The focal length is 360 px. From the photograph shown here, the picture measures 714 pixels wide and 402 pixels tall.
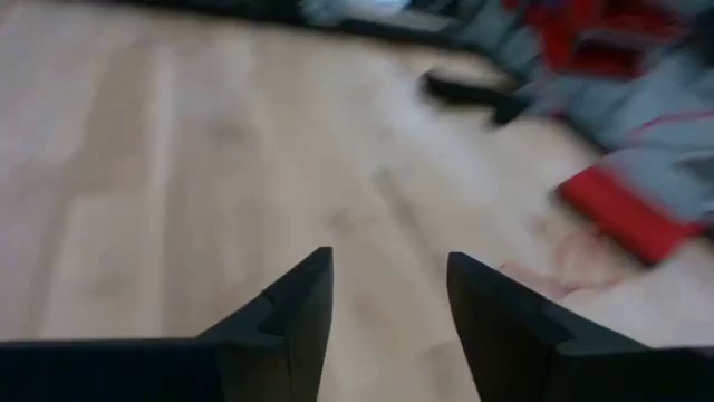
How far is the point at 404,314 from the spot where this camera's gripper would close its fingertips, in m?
0.131

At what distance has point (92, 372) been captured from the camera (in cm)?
3.5

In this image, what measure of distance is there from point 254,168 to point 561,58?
10.270 feet

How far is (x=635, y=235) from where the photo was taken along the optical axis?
33.1 cm

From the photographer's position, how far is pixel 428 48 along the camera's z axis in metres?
0.636

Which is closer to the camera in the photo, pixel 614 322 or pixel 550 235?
pixel 614 322

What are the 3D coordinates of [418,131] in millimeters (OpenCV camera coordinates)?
(67, -80, 407)

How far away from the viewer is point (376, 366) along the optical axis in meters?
0.199

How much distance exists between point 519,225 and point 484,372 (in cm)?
27.4

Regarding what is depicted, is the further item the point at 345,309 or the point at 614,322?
the point at 614,322

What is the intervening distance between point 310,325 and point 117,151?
10.34 inches

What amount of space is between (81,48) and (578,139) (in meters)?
0.611

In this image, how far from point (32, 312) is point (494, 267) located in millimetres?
285

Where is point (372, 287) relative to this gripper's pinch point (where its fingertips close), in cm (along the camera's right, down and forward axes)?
(-0.2, 3.7, 12.8)

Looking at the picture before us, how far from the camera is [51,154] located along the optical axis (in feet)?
0.812

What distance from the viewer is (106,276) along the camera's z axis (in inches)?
7.74

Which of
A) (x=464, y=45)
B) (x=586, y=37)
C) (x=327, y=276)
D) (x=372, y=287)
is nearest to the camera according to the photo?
(x=327, y=276)

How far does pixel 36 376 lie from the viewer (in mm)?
35

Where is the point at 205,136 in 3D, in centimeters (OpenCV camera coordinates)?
(-12.9, -5.6, 30.4)

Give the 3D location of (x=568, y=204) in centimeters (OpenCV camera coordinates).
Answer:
(21.7, 0.2, 37.2)

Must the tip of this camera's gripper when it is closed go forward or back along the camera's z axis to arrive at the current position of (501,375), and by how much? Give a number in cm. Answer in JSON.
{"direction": "back", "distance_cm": 3.5}

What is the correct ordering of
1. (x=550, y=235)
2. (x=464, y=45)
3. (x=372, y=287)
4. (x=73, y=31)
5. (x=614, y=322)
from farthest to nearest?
1. (x=464, y=45)
2. (x=73, y=31)
3. (x=550, y=235)
4. (x=614, y=322)
5. (x=372, y=287)

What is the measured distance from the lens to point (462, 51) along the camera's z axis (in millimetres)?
670

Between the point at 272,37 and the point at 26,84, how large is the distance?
0.284 metres

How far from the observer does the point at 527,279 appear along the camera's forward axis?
279 millimetres

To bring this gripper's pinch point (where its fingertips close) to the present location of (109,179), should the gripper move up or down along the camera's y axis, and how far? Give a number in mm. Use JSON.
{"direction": "up", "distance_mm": 35}

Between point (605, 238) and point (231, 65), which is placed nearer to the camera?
point (605, 238)
